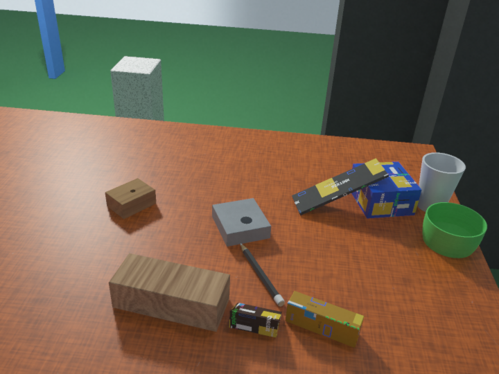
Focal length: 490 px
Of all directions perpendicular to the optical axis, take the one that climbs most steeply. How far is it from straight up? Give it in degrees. 33
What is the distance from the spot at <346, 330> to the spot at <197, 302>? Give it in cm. 17.5
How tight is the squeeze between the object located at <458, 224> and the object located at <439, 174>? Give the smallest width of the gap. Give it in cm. 2.3
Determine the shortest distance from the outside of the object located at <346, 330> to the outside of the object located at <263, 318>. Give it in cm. 0.6
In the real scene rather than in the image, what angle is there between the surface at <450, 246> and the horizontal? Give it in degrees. 84
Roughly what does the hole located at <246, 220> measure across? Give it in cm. 1.8
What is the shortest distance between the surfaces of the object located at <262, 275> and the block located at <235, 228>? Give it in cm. 0.5
